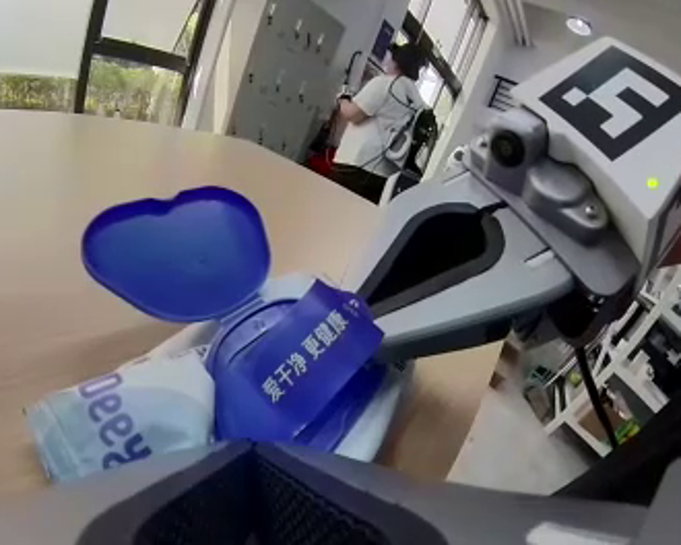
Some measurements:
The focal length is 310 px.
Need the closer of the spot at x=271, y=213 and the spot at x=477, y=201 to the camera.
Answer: the spot at x=477, y=201
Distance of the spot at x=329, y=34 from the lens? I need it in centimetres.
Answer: 249.4 cm
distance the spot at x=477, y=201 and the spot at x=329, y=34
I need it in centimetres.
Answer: 314.6 cm
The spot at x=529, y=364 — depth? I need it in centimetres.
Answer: 260.2 cm
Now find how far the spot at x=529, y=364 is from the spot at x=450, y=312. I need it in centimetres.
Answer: 303.6 cm
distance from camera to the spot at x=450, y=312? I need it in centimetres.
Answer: 14.0 cm
